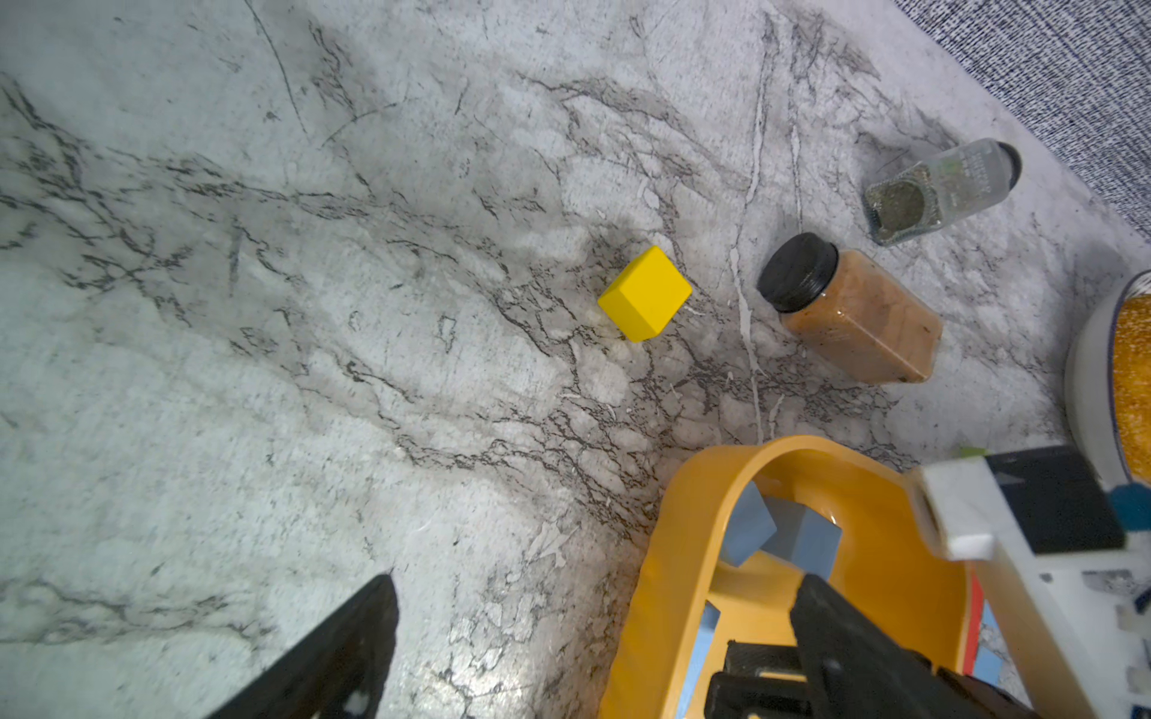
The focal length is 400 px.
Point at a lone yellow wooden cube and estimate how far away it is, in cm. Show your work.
Location: (645, 292)
Opposite edges: (621, 272), (670, 320)
Span in the image = √((670 - 621)² + (320 - 272)²) = 69 px
Real span ≈ 3.2 cm
Depth = focal length · real span / span in the image = 400 · 3.2 / 69 = 18.6 cm
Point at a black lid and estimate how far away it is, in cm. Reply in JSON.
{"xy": [799, 274], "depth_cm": 21.6}
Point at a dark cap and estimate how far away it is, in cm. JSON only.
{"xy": [1015, 163], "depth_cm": 27.5}
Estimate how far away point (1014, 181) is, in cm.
27.6
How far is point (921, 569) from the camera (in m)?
0.218
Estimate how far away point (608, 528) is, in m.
0.207
